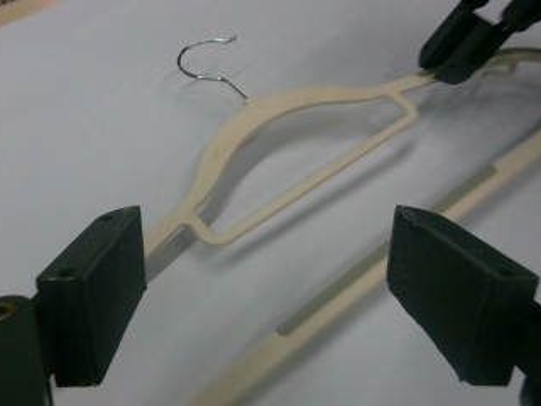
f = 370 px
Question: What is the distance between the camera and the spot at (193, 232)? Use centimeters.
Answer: 19.6 centimeters

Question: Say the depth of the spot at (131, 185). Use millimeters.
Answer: 215 millimeters

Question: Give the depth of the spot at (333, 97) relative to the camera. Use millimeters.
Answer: 246 millimeters

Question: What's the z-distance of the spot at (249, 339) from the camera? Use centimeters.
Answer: 16.3 centimeters

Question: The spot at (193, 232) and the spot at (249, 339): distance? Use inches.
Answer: 2.5 inches

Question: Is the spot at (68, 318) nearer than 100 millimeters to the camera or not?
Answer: Yes

